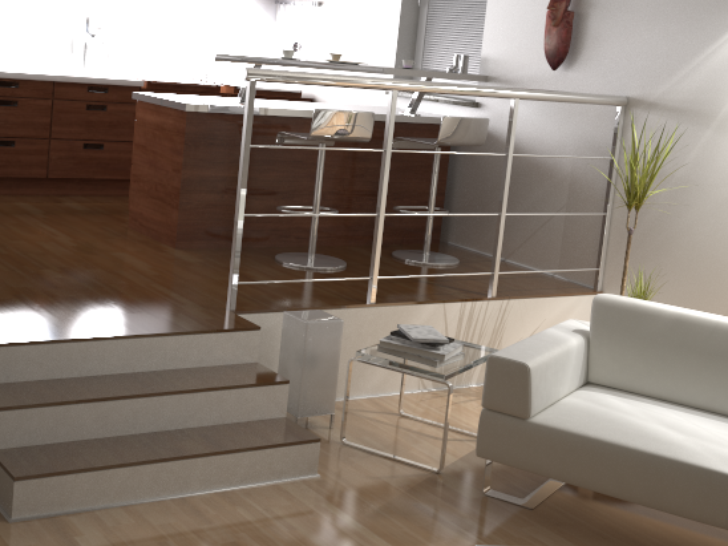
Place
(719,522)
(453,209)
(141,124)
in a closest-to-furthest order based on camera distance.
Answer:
(719,522) < (141,124) < (453,209)

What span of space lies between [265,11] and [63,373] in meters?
5.13

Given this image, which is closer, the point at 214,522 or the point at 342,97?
the point at 214,522

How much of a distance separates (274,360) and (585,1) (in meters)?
2.74

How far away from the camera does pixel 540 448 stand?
425 centimetres

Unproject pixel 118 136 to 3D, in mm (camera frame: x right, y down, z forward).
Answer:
(-1650, -920, 7698)

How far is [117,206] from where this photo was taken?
7.40 metres

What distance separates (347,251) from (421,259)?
433 millimetres

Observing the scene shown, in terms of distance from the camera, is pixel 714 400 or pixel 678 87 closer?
pixel 714 400

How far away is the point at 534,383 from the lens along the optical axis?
427 centimetres

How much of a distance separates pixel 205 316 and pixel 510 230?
102 inches

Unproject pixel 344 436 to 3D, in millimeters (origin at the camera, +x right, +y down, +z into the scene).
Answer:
(-84, 674, 4914)

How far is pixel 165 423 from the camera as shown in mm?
4355

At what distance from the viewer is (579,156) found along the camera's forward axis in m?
6.46

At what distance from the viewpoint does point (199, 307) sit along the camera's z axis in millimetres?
5022

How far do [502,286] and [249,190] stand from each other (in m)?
1.47

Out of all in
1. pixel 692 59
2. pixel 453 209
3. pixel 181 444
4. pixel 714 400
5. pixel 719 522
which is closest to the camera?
pixel 719 522

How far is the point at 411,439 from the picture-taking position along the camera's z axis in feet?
16.6

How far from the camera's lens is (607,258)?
6.34m

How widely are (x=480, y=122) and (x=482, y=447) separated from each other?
2.60 m

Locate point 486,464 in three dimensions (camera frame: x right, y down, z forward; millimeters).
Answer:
(460, 717, 4526)

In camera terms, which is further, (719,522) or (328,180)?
(328,180)

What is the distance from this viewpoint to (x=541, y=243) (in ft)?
22.1
